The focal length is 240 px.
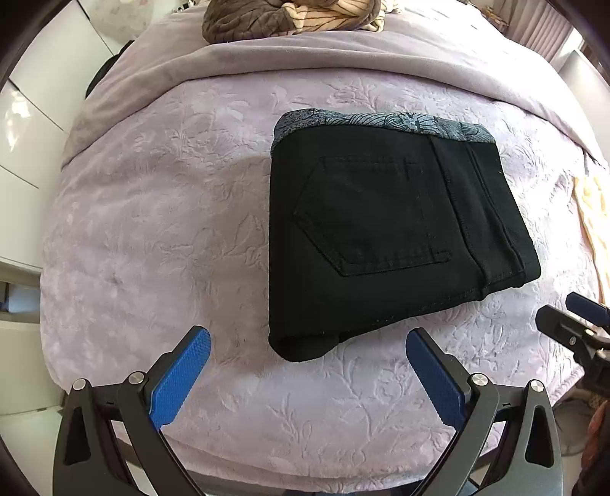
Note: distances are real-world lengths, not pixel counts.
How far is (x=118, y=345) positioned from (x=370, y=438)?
32.4 cm

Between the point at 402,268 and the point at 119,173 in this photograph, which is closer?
the point at 402,268

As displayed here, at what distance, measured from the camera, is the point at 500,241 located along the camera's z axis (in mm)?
171

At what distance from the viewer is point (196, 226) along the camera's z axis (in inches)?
9.78

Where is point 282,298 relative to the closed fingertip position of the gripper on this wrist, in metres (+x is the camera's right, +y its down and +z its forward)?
(-0.018, -0.008, 0.038)

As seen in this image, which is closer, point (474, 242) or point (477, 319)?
point (474, 242)

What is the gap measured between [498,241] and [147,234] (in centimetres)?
39.8

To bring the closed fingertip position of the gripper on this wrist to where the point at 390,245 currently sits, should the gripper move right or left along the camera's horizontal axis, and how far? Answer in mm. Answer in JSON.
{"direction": "right", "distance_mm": 62}

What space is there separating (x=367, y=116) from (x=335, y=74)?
0.184m

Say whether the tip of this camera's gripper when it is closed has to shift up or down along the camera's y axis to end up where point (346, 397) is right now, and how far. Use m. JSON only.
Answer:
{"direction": "down", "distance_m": 0.096}

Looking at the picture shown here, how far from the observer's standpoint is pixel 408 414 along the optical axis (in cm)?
18.8

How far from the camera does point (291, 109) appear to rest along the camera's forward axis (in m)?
0.269

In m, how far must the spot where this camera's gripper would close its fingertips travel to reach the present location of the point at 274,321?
0.048

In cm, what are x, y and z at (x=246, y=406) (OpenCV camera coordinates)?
(-6.2, 14.5, 19.9)

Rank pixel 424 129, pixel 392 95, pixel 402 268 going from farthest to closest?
1. pixel 392 95
2. pixel 424 129
3. pixel 402 268

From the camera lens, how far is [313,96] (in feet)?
0.895

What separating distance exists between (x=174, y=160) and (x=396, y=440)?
16.82 inches

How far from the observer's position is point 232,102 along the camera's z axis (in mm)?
274

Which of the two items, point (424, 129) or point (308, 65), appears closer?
point (424, 129)

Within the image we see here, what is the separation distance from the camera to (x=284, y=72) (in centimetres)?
29.0

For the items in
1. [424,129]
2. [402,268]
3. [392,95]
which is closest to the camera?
[402,268]

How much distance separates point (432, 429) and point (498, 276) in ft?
0.565

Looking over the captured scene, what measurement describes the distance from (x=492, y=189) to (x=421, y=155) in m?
0.094

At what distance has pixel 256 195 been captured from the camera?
0.243 m

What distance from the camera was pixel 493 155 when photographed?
19.1 centimetres

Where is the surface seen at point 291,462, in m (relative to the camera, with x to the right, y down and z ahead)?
(-0.017, 0.208, 0.177)

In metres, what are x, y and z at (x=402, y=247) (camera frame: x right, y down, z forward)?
(0.071, -0.010, 0.170)
